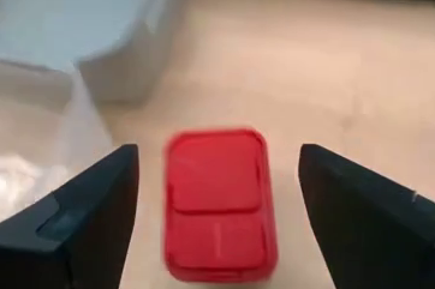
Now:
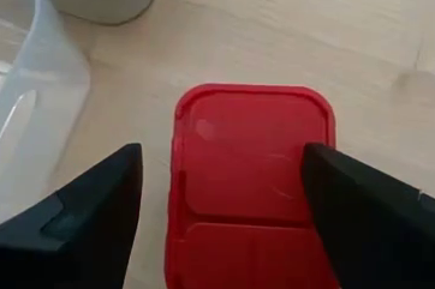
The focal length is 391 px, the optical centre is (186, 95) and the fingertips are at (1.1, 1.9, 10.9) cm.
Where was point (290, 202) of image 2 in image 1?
[243, 198]
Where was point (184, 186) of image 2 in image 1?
[172, 195]
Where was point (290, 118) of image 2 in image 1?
[240, 148]
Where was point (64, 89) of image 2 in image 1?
[94, 156]
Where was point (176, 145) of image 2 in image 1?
[166, 170]
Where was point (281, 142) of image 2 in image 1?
[235, 163]
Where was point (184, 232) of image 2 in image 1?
[173, 224]
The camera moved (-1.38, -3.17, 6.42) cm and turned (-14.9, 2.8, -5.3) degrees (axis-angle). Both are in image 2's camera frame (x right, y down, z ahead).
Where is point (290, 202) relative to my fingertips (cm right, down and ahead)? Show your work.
Same point in image 1: (243, 198)
Lens distortion: small
Corrected for the turn = (243, 198) rotated by (14.9, -2.8, 5.3) degrees = (217, 98)
Shift in y = 98 − 202 = -104 px
Pixels from centre = 98 − 95 = 3 px
Depth = (focal length × move down − pixels from centre × move ahead) ÷ shift = (391 × (-3.17) − 3 × 6.42) ÷ (-104) = (-1239.47 − 19.26) ÷ (-104) = -1258.73 ÷ (-104) = 12.1 cm
Right of the camera = (x − centre x) × depth ÷ focal length = (290 − 186) × 12.1 ÷ 391 = 3.2 cm
Down from the camera = (y − centre y) × depth ÷ focal length = (202 − 95) × 12.1 ÷ 391 = 3.3 cm
From the fingertips = (right, down, depth) − fingertips = (3.2, 3.3, 12.1) − (1.1, 1.9, 10.9) = (2.1, 1.4, 1.2) cm
Between the fingers? maybe
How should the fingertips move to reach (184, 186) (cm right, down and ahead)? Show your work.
Same point in image 1: (172, 195)
Lens distortion: small
Corrected for the turn = (172, 195) rotated by (14.9, -2.8, 5.3) degrees = (149, 89)
Shift in y = 89 − 186 = -97 px
Pixels from centre = 89 − 95 = -6 px
Depth = (focal length × move down − pixels from centre × move ahead) ÷ shift = (391 × (-3.17) − (-6) × 6.42) ÷ (-97) = (-1239.47 − (-38.52)) ÷ (-97) = -1200.95 ÷ (-97) = 12.4 cm
Right of the camera = (x − centre x) × depth ÷ focal length = (184 − 186) × 12.4 ÷ 391 = -0.1 cm
Down from the camera = (y − centre y) × depth ÷ focal length = (186 − 95) × 12.4 ÷ 391 = 2.9 cm
From the fingertips = (right, down, depth) − fingertips = (-0.1, 2.9, 12.4) − (1.1, 1.9, 10.9) = (-1.2, 1.0, 1.5) cm
Between the fingers? maybe
